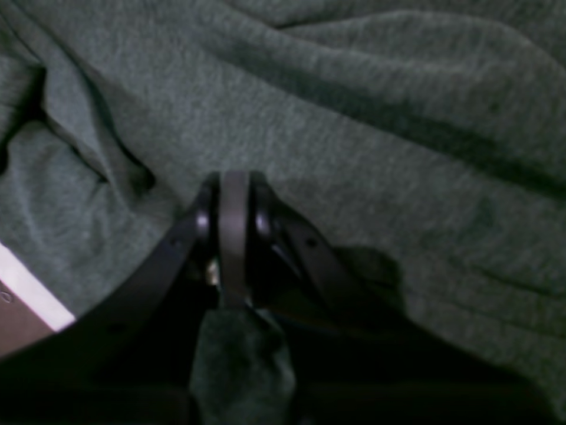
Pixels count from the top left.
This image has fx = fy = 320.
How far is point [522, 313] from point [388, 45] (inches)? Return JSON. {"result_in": 3.8}
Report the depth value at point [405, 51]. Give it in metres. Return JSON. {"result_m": 0.109}
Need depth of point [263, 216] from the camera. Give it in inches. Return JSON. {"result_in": 3.7}
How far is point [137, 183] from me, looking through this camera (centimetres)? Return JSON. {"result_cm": 14.7}
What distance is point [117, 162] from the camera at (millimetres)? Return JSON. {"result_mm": 145}
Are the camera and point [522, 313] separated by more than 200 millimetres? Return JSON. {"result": false}
